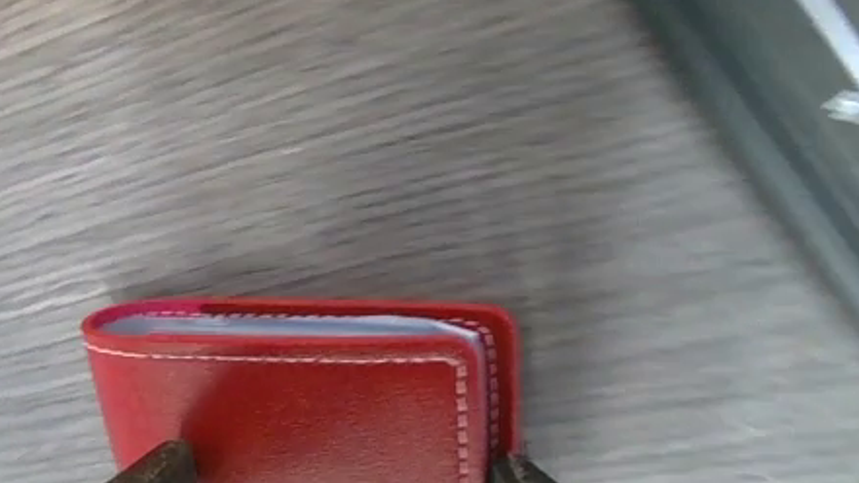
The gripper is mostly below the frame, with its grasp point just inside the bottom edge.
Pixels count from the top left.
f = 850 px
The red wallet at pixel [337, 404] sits 0.016 m from the gripper's fingertips.
